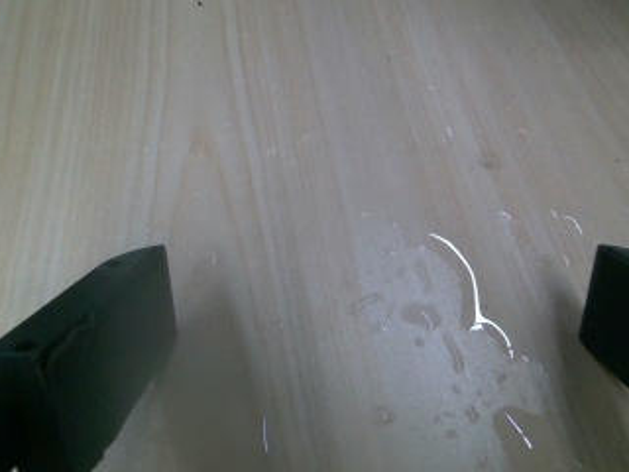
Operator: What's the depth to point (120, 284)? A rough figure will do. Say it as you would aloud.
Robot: sixty-six millimetres
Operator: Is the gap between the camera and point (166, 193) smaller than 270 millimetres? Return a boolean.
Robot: true
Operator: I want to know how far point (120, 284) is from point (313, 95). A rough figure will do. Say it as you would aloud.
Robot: eighty-seven millimetres
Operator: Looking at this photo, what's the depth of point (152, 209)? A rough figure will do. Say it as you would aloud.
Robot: one hundred fifteen millimetres
